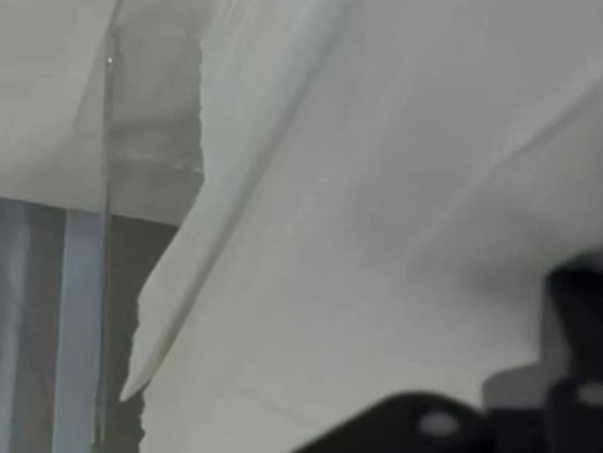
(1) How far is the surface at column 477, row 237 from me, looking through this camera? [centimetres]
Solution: 16.3
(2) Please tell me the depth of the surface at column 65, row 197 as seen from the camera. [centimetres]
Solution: 43.9
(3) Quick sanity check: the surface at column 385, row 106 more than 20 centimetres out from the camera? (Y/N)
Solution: N.
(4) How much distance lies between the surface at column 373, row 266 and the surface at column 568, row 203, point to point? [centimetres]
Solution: 3.3
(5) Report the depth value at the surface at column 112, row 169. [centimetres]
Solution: 42.4
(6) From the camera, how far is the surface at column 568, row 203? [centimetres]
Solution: 15.5
